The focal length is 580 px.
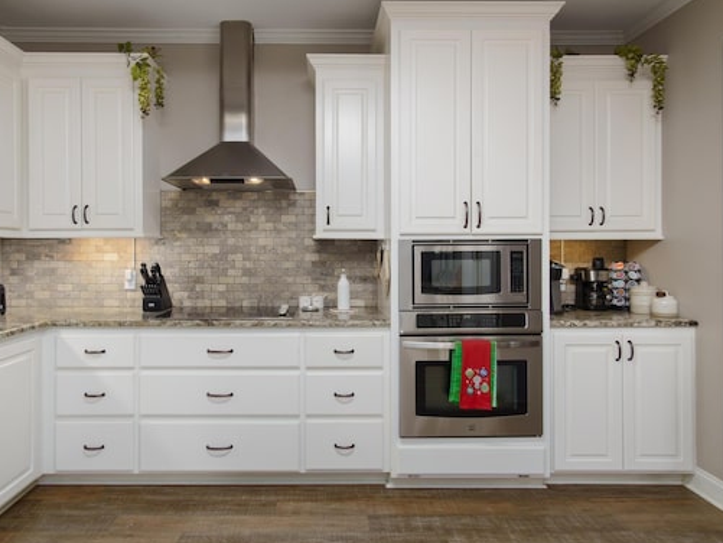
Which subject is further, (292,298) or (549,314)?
(292,298)

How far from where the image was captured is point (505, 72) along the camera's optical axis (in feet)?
9.95

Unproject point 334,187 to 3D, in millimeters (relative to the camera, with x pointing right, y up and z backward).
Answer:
(-161, 489, -3318)

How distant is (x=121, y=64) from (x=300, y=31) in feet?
3.68

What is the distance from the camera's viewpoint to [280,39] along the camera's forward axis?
3640mm

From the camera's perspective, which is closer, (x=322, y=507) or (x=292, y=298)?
(x=322, y=507)

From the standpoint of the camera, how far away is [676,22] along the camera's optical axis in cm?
331

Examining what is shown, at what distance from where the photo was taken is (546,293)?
10.2 ft

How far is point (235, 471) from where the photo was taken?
9.95ft

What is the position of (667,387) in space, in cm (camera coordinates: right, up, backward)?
(161, -61, -317)

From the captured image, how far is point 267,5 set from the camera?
10.6ft

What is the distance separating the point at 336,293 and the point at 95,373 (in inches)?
58.6

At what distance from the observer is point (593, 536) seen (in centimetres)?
268

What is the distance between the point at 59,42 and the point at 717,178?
3881mm

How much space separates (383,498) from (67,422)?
170cm

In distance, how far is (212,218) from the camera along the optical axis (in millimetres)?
3642

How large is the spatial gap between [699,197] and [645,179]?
0.36m

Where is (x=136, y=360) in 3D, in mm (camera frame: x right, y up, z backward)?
(-1188, -468, -2978)

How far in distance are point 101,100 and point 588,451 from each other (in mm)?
3340

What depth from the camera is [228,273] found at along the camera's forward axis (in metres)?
3.65

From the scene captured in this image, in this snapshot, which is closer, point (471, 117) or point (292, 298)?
point (471, 117)
